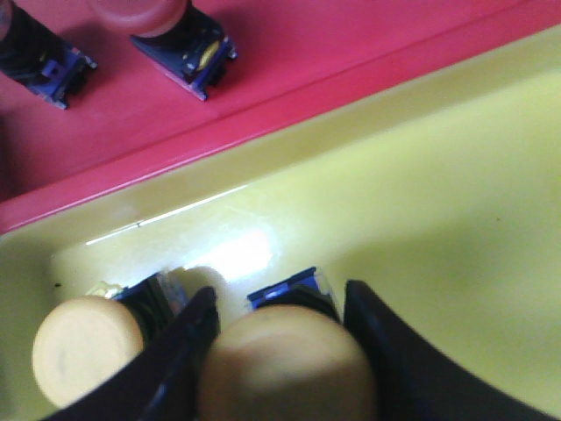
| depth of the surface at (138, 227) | 224mm |
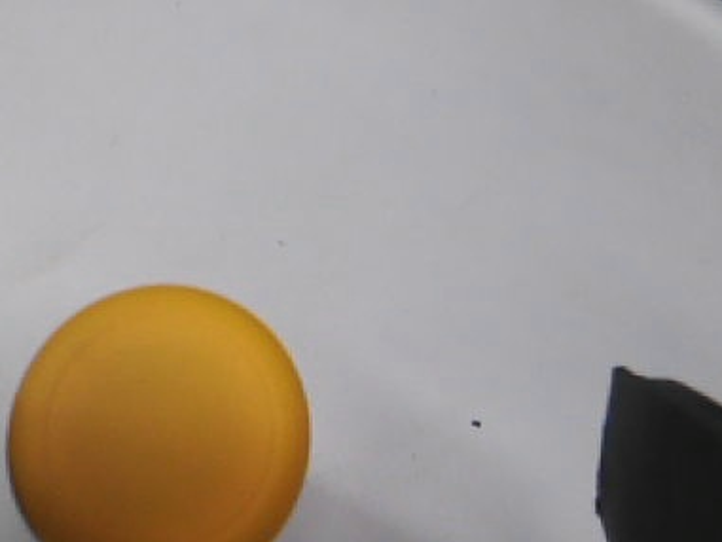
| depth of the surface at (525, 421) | 207mm |
